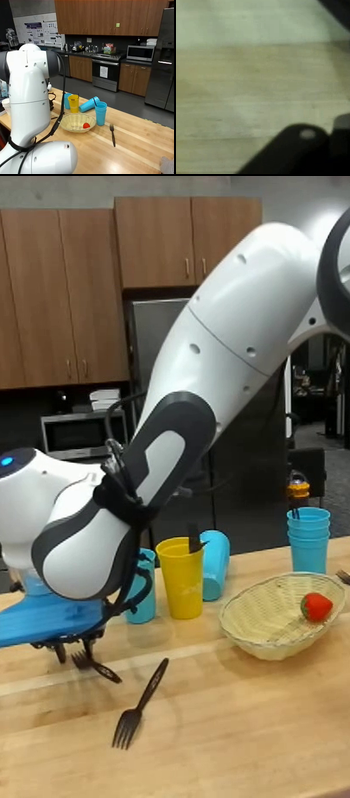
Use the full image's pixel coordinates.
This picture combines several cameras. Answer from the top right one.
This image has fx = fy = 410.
* **camera depth of the point at (317,23):** 15.1 cm
* **depth reading for the point at (303,85):** 17.4 cm
* **lens-to-point at (301,119) distance:** 18.8 cm
* **viewer distance to the point at (272,46):** 16.4 cm
* **distance from the point at (303,85) to the point at (227,36):** 3.7 cm
